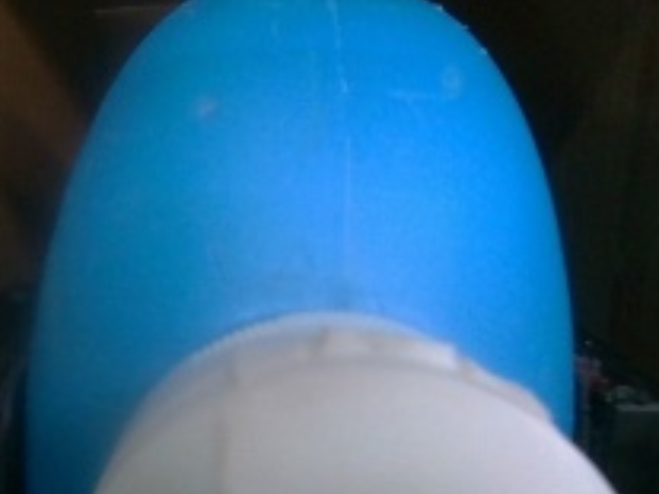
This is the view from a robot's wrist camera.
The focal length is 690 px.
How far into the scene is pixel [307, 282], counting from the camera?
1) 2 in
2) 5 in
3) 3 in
3

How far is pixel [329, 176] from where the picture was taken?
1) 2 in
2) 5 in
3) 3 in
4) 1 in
3

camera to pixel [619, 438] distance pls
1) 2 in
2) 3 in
2

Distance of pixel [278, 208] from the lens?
3 in

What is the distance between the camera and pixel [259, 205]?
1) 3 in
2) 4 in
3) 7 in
1

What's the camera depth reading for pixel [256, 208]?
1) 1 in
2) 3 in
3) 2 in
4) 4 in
2

